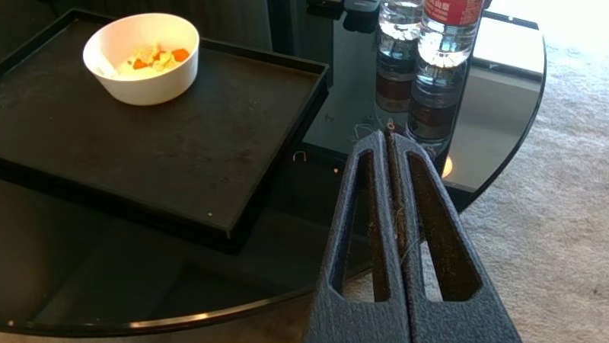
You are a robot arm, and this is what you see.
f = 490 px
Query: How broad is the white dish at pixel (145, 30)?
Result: 0.119 m.
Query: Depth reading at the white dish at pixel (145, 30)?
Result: 0.569 m.
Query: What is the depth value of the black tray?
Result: 0.482 m.
